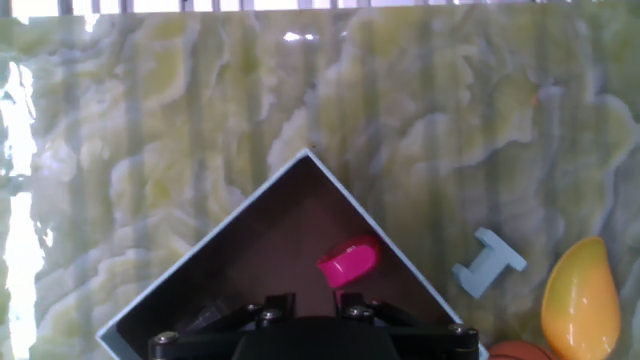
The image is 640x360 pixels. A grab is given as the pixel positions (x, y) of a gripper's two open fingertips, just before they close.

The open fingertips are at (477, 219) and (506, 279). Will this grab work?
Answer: Yes

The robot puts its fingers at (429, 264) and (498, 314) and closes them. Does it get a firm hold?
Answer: No

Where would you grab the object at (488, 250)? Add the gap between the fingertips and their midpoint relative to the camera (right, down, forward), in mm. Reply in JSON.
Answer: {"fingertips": [[452, 236], [518, 290]], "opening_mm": 58, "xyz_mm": [110, 59, 306]}

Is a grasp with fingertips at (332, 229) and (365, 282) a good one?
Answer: Yes

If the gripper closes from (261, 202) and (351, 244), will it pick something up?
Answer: No

